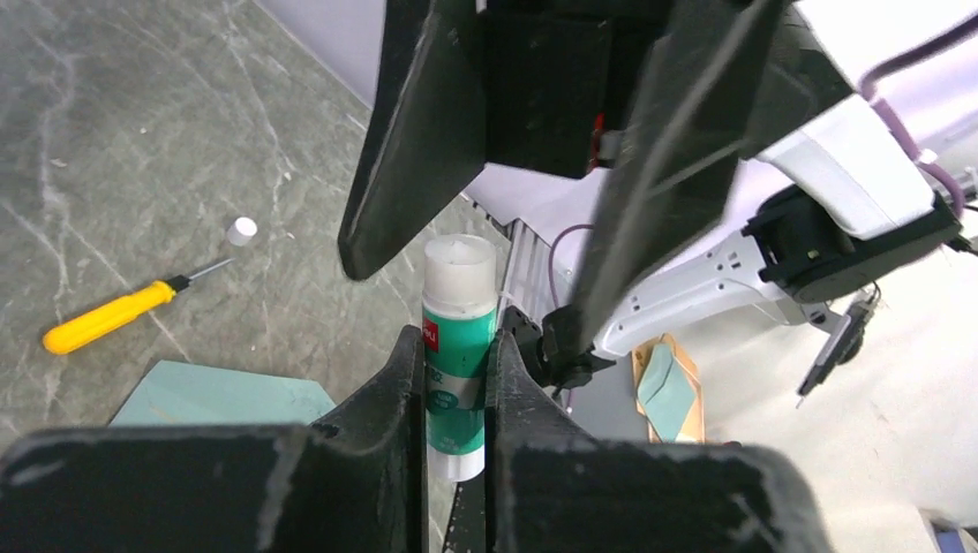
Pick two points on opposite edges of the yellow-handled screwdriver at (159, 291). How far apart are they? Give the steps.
Physical span ≈ 14.8 cm
Edges: (45, 348), (226, 258)
Apparent span = √((226 − 45)² + (348 − 258)²) = 202 px
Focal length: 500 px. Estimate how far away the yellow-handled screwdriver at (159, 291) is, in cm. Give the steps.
Depth = focal length × physical span ÷ apparent span = 500 × 14.8 ÷ 202 = 36.6 cm
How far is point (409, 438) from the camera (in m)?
0.072
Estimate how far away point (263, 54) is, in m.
0.590
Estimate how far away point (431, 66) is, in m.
0.128
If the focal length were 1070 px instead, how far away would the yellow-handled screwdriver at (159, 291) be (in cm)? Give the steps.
Depth = focal length × physical span ÷ apparent span = 1070 × 14.8 ÷ 202 = 78.4 cm
